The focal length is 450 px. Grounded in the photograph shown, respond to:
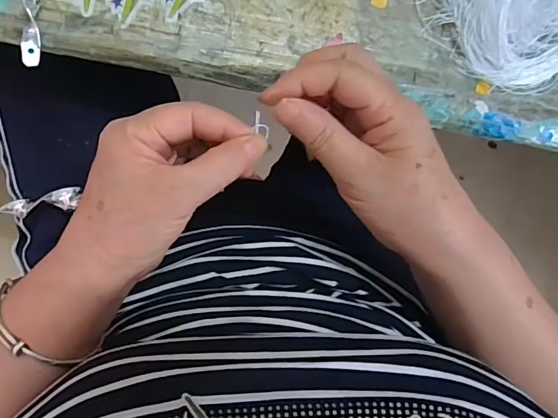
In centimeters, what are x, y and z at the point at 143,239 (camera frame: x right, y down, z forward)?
(-6.7, 1.4, 21.9)

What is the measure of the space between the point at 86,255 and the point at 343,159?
0.137 m

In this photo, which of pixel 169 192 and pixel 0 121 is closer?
pixel 169 192

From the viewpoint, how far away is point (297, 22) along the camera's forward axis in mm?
305

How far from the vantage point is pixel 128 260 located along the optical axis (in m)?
0.220

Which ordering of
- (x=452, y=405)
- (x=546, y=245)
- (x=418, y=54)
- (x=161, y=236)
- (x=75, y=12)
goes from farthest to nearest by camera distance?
(x=546, y=245)
(x=418, y=54)
(x=75, y=12)
(x=161, y=236)
(x=452, y=405)

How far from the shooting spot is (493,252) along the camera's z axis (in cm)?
25.8

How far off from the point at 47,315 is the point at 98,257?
0.040 m

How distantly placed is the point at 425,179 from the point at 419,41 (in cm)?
14.6

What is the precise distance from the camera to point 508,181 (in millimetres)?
1075

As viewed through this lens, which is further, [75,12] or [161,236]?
[75,12]

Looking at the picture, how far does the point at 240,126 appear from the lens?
0.780 feet

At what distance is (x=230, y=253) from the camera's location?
305mm

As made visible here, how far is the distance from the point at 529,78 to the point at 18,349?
1.214 ft

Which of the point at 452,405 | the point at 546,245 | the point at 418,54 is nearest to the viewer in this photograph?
the point at 452,405

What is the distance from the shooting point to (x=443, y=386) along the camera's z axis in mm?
212

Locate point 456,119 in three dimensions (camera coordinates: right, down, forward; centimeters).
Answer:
(13.0, -6.9, 34.2)

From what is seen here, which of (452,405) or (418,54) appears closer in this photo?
(452,405)

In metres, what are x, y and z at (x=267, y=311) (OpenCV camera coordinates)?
(-0.008, 0.057, 0.267)

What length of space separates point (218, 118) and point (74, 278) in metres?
0.110

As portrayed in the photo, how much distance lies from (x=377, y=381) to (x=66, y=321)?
15.0cm

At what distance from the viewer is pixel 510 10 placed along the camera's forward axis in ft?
1.033

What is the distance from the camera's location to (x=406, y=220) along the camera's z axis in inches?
9.25
